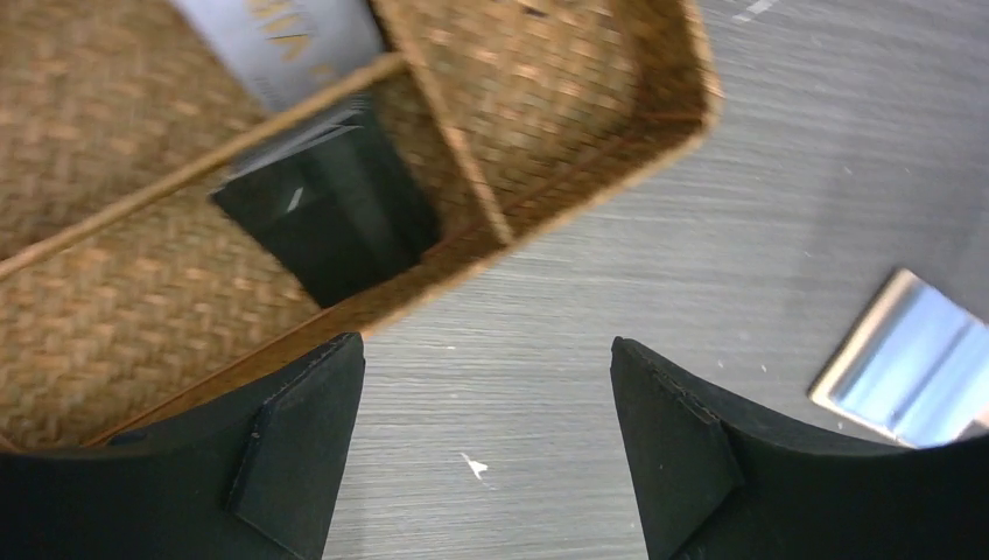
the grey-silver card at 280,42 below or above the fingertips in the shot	Above
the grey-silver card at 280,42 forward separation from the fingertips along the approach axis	10.4 cm
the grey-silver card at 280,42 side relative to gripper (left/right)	Left
